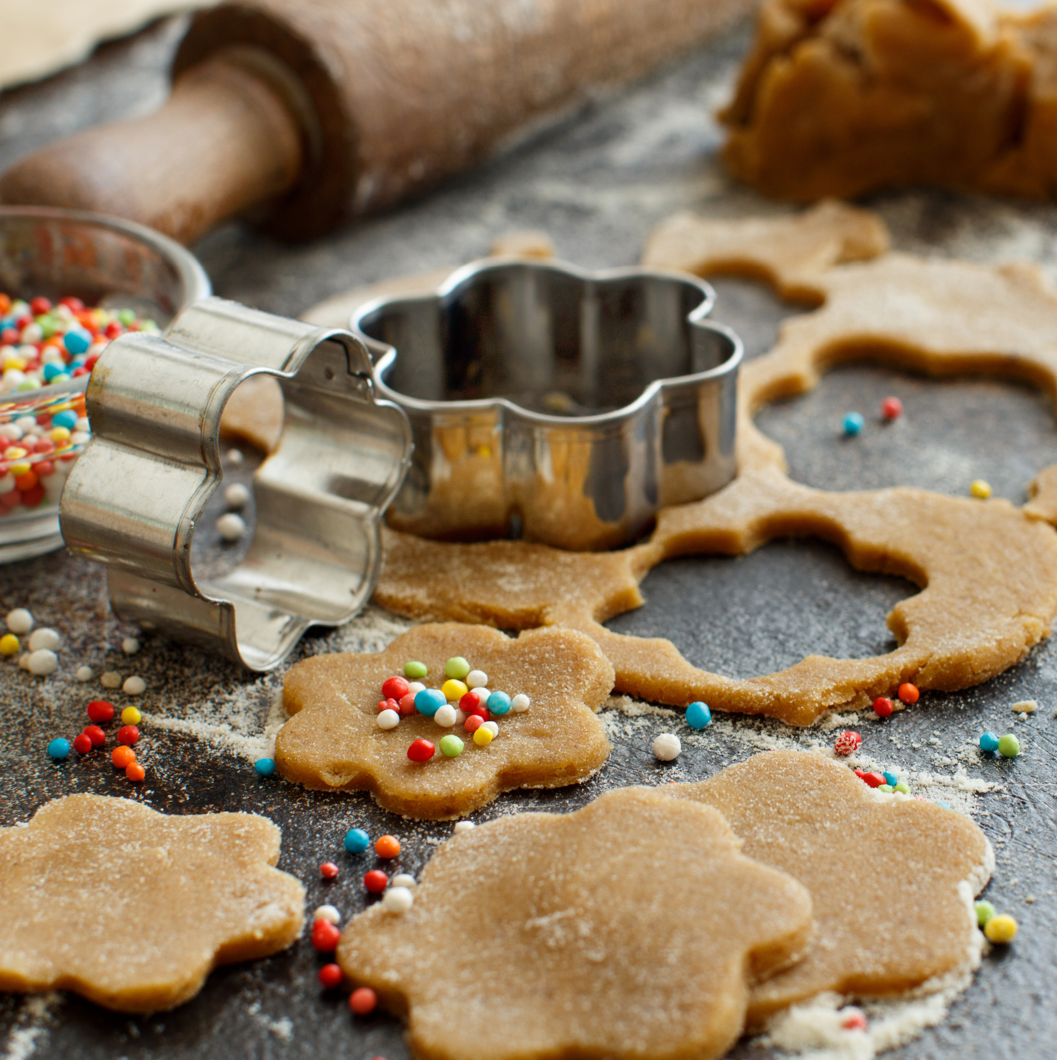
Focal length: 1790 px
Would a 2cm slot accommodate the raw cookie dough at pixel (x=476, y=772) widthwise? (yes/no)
no
